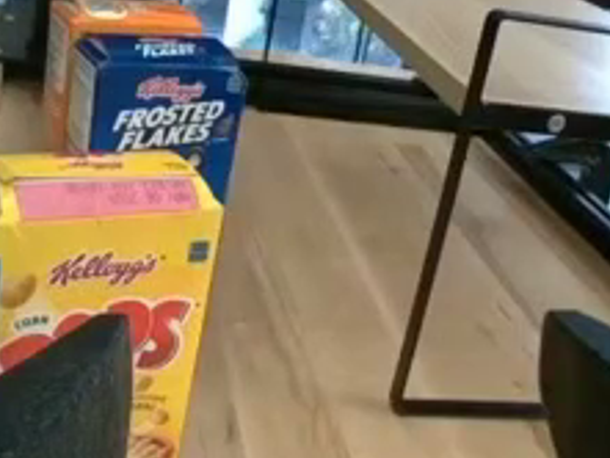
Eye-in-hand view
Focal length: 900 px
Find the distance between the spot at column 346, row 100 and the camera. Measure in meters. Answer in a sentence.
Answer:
The distance from the camera to the spot at column 346, row 100 is 0.786 meters.
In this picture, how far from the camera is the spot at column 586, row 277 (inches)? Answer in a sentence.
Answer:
The distance between the lens and the spot at column 586, row 277 is 22.8 inches.
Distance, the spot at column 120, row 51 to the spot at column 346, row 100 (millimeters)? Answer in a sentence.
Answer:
The distance separating the spot at column 120, row 51 and the spot at column 346, row 100 is roughly 412 millimeters.
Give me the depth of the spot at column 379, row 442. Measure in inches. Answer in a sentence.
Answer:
From where the picture was taken, the spot at column 379, row 442 is about 15.1 inches away.
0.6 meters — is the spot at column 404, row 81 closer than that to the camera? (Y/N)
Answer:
N
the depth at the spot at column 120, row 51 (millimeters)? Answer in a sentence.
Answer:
In camera coordinates, the spot at column 120, row 51 has a depth of 393 millimeters.
